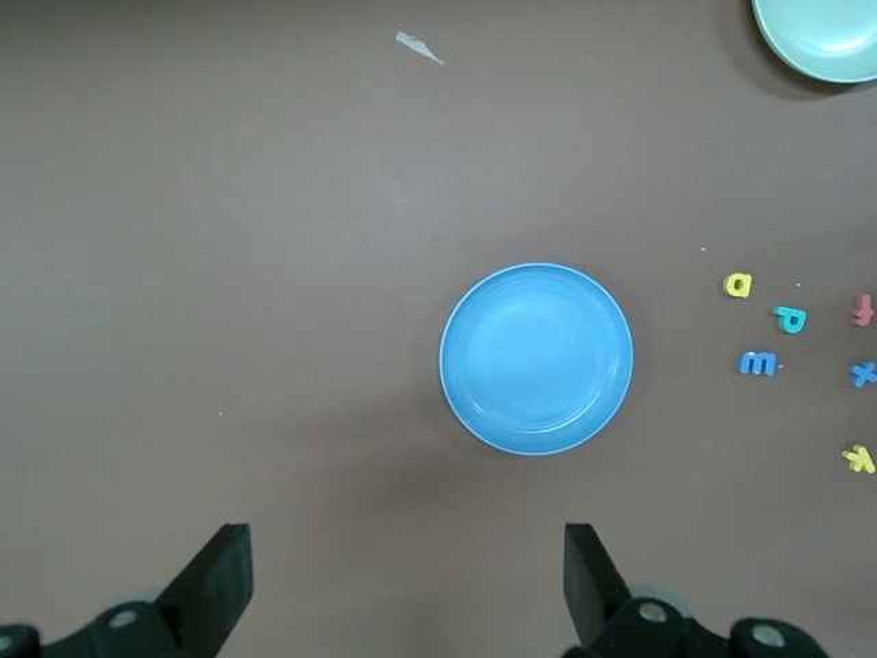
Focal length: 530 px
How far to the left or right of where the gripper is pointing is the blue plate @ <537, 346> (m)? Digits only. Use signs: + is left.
-0.109
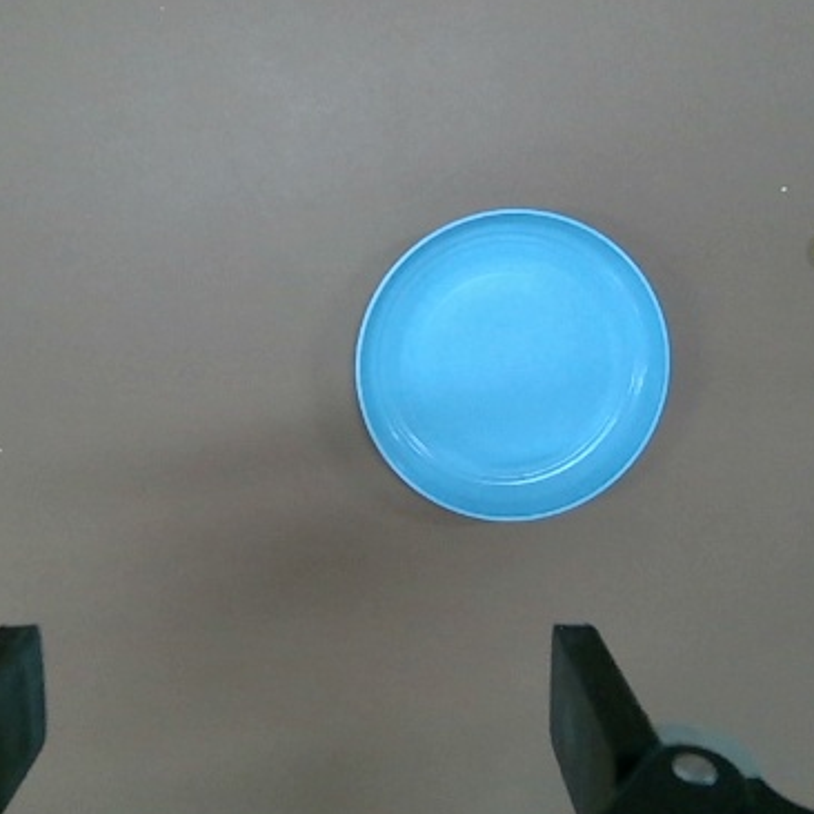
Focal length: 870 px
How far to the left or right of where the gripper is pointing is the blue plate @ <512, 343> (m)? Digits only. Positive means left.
-0.112
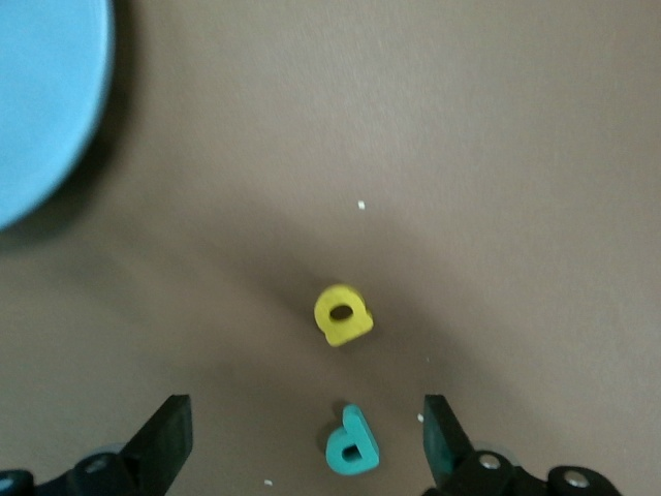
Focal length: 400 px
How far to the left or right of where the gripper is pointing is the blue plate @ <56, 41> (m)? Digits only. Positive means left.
+0.111
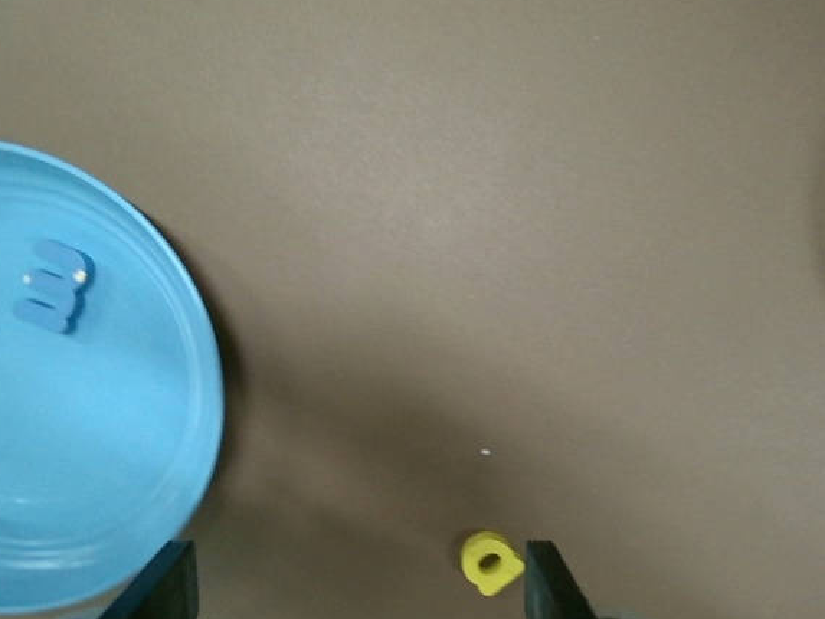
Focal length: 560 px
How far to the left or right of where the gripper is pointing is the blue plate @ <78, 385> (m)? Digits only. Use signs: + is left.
+0.131
